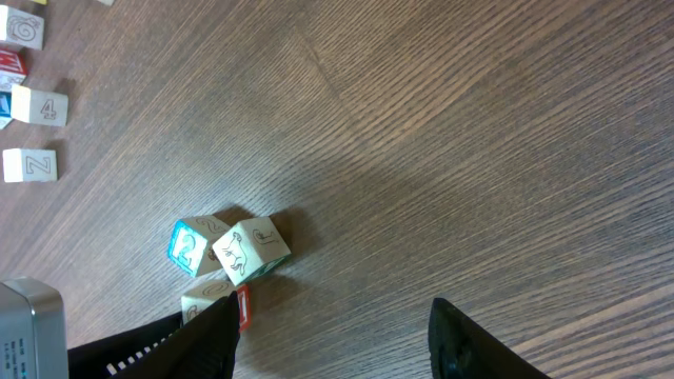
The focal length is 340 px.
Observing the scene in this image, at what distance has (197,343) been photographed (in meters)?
0.07

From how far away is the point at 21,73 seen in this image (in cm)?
34.5

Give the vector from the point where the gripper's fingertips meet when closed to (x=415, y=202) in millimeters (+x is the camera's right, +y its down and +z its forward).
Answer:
(45, -27, 93)

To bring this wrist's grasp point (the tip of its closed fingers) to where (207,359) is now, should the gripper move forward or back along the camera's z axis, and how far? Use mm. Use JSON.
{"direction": "back", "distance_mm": 22}

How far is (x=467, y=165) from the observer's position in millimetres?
176

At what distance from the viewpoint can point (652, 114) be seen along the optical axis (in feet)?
0.47

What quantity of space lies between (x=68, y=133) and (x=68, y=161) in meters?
0.03

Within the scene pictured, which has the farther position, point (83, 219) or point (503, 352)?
point (83, 219)

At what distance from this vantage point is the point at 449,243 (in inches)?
7.14

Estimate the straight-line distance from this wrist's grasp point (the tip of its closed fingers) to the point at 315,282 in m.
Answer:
0.12

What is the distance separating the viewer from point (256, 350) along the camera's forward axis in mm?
239

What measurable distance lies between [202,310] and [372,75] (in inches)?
6.90

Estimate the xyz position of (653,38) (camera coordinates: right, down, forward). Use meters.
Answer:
(0.135, -0.063, 0.143)

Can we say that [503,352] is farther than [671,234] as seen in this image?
No

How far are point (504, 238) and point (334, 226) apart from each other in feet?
0.31

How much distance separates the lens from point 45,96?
30.4cm

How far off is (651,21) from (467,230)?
4.62 inches

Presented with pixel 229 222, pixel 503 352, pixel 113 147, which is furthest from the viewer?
pixel 113 147

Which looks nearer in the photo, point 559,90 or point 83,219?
point 559,90

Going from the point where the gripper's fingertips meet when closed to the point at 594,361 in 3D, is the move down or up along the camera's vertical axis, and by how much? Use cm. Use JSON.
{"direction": "down", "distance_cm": 4.5}

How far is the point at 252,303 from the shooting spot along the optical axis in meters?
0.24

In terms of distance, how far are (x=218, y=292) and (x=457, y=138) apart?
0.575 ft

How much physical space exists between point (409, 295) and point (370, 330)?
33 mm

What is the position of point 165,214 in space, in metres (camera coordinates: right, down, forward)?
(-0.133, 0.020, 0.271)

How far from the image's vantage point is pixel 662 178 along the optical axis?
0.14 m

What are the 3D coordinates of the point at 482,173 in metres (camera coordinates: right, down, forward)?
(0.076, -0.008, 0.173)

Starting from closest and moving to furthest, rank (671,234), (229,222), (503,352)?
1. (503,352)
2. (671,234)
3. (229,222)
